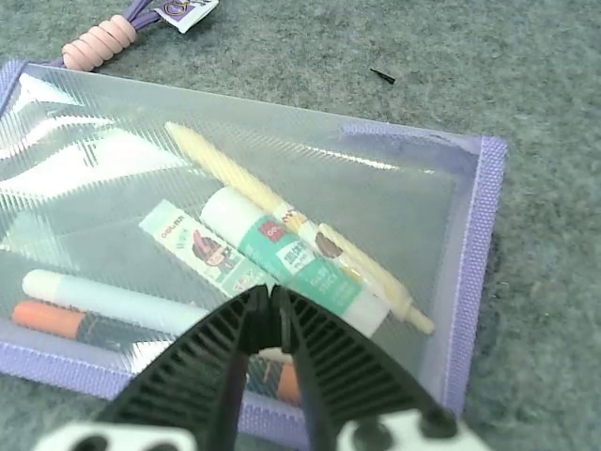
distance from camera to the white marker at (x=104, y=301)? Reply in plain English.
That's 0.137 m.
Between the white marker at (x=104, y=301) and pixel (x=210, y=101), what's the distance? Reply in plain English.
Roughly 0.080 m in a straight line.
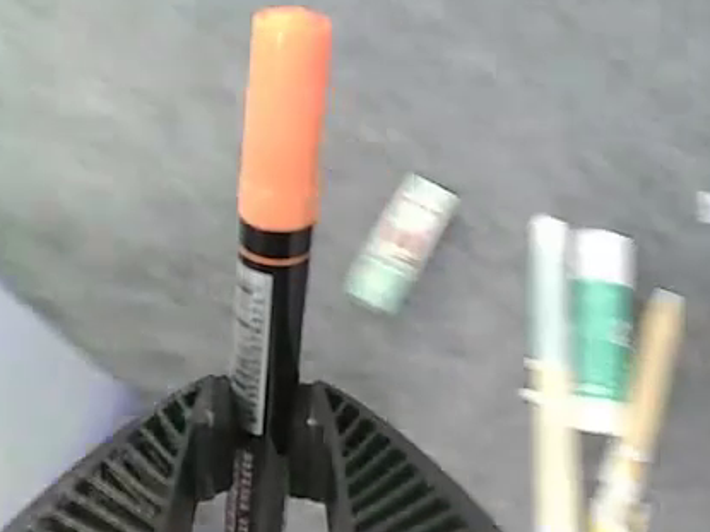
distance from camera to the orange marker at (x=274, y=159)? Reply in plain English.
That's 0.110 m.
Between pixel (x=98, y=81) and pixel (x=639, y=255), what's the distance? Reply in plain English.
Roughly 0.266 m in a straight line.
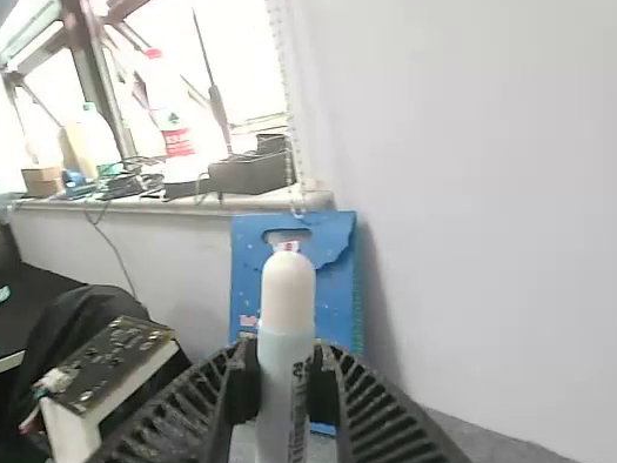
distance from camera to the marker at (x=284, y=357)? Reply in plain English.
That's 0.119 m.
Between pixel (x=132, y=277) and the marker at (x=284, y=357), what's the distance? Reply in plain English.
Roughly 1.085 m in a straight line.
